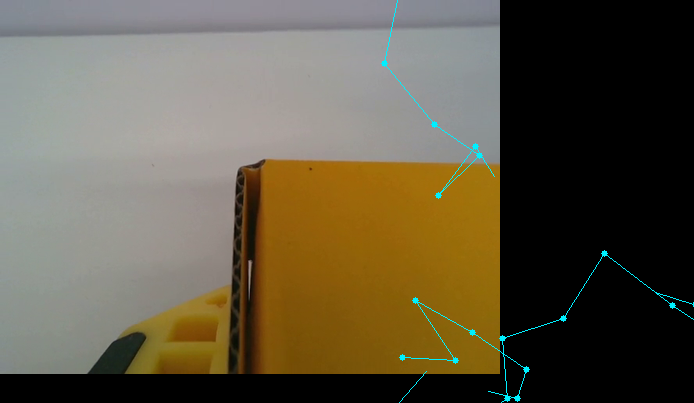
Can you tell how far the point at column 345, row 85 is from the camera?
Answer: 31.7 cm
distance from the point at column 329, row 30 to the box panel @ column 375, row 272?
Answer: 42.0 cm
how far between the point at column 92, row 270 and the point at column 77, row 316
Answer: 2.6 cm
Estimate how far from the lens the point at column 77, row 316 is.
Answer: 16.2 cm
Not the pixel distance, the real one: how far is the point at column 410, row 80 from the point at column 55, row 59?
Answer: 38.1 cm
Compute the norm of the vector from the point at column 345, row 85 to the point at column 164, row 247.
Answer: 24.6 cm
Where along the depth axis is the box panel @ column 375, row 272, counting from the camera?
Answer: 6.3 cm
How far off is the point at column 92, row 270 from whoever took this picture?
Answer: 17.8 cm
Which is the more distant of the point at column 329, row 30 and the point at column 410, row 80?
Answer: the point at column 329, row 30
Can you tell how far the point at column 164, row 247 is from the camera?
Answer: 19.0 cm
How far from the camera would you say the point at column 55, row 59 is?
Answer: 32.0 cm
